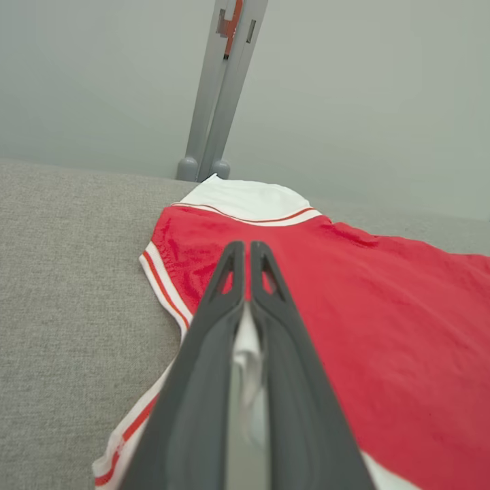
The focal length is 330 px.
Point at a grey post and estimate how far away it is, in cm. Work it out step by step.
Position in the image: (222, 81)
Edge pixels: (198, 84), (240, 93)
Size in pixels = sqrt((240 - 198)^2 + (93 - 84)^2) = 43 px
Real size ≈ 7.8 cm
Distance = focal length * real size / size in pixels = 330 * 7.8 / 43 = 59.9 cm
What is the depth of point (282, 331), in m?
0.07
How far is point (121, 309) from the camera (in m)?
0.21
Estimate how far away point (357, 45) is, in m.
0.59
